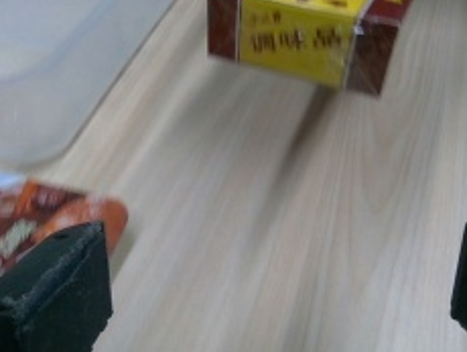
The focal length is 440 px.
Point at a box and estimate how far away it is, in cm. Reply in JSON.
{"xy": [307, 25], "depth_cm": 12.8}
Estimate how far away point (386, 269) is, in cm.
17.7
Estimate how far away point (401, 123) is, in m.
0.231
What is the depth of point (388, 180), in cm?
20.6
